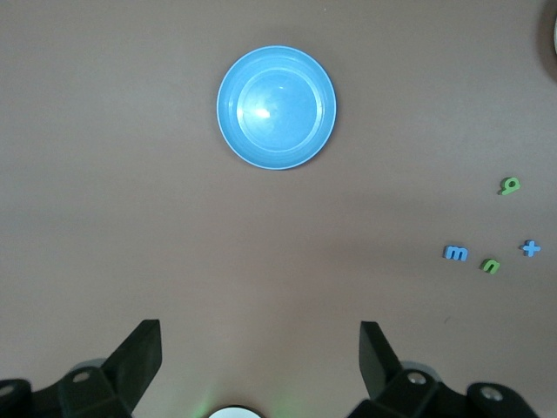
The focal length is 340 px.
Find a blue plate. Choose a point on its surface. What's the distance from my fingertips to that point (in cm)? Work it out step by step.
Where the fingertips would meet: at (260, 340), depth ≈ 16.4 cm
Blue plate: at (275, 100), depth ≈ 57.5 cm
Ahead = object depth − fingertip depth = 57.5 − 16.4 = 41.1 cm
Right of the fingertips ≈ 0.0 cm
Down from the fingertips ≈ -25.3 cm
Straight-line distance = √(ahead² + right² + down²) = √(41.1² + 0.0² + (-25.3)²) = 48.3 cm
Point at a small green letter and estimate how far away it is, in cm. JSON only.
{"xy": [490, 266], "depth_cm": 61.6}
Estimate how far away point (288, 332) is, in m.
0.662
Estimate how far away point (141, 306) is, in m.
0.665
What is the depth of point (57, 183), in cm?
62.3
